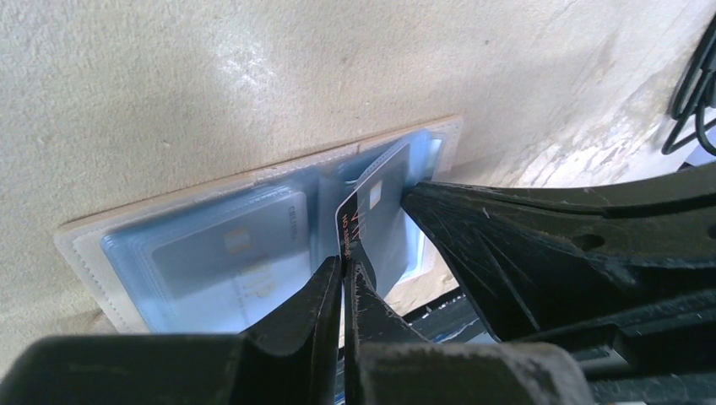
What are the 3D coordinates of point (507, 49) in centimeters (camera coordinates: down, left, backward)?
(-7.0, -6.4, -16.0)

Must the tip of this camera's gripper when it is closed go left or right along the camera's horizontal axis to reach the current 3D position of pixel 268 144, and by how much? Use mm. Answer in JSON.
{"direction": "left", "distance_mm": 25}

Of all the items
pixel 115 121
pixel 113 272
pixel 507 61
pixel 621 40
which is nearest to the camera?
pixel 115 121

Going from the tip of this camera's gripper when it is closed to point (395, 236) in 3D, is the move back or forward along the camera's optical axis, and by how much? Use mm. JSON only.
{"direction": "forward", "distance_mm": 37}

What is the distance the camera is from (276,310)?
0.090 m

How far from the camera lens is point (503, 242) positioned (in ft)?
0.485

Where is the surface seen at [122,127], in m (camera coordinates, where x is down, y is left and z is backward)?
(-0.021, 0.065, -0.096)

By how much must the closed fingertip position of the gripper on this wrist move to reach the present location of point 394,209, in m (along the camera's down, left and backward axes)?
(-0.022, -0.023, -0.024)

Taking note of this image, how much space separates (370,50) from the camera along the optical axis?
0.402ft

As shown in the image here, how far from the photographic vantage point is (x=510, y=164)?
22.8cm

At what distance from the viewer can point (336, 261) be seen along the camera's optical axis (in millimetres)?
136

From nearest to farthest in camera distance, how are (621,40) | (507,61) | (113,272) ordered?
(113,272) < (507,61) < (621,40)

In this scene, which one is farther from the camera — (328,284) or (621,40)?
(621,40)

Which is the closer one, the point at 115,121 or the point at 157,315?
the point at 115,121

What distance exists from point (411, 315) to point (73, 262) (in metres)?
0.234

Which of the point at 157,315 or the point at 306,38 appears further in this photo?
the point at 157,315

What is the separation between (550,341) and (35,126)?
0.174 metres

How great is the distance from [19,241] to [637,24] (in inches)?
11.81

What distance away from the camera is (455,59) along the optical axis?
0.147m

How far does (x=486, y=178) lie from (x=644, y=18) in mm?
128

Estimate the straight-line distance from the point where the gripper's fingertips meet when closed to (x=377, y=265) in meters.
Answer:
0.033

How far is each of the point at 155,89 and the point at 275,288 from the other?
94 millimetres

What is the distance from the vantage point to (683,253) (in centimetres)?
9.8

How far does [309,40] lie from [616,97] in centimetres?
24.4

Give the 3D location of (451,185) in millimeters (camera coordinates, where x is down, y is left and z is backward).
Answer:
(-9, -40, -165)

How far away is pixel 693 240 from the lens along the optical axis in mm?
100

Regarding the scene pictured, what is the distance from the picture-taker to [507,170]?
0.232 metres
